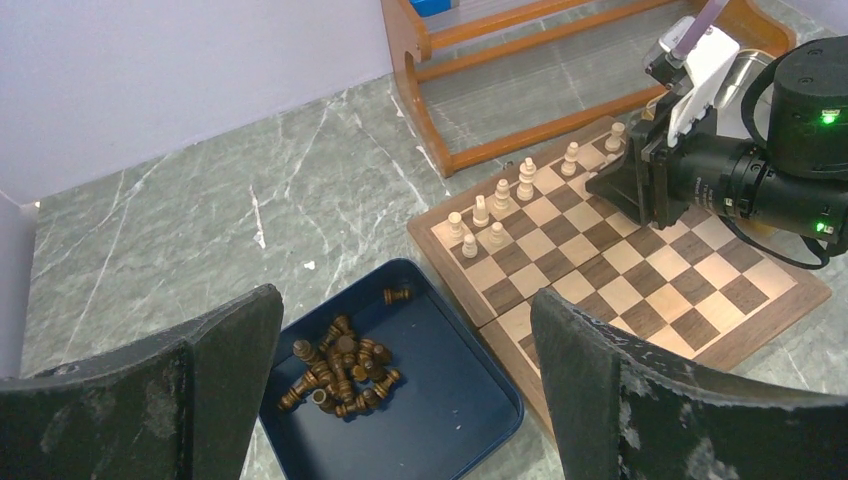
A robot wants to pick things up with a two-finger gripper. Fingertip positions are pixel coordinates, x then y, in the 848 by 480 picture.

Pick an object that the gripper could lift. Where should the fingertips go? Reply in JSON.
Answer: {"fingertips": [[503, 189], [547, 175]]}

